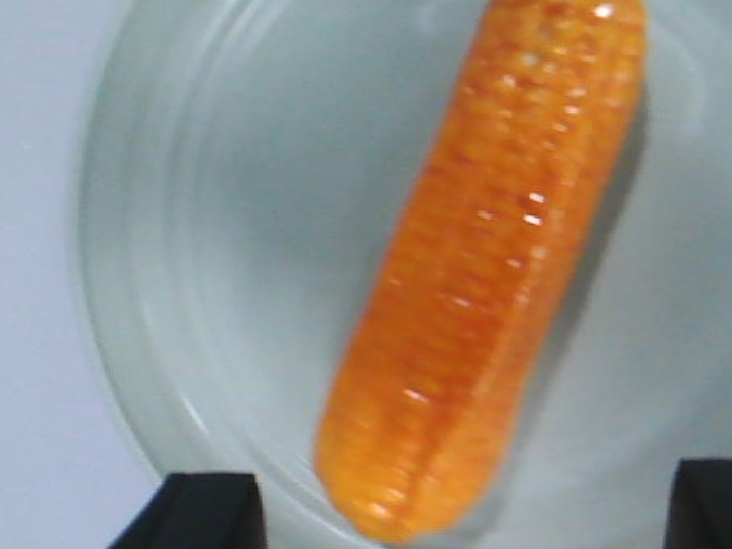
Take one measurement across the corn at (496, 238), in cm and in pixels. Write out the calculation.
True size ≈ 3.8 cm
Opposite edges: (407, 204), (576, 269)
Size in pixels = √((576 − 407)² + (269 − 204)²) = 181 px
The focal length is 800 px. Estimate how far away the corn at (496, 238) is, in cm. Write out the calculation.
Distance from the camera = focal length × true size / size in pixels = 800 × 3.8 / 181 = 16.8 cm
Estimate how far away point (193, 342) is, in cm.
21.0
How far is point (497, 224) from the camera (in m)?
0.15
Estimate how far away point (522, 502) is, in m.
0.20
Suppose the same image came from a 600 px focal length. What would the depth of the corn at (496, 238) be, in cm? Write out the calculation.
Distance from the camera = focal length × true size / size in pixels = 600 × 3.8 / 181 = 12.6 cm
